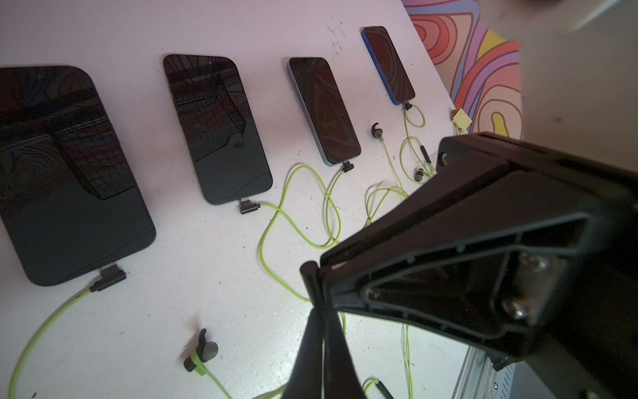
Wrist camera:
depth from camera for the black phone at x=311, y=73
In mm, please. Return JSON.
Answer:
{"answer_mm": 316}
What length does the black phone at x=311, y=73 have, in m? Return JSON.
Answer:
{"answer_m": 0.148}
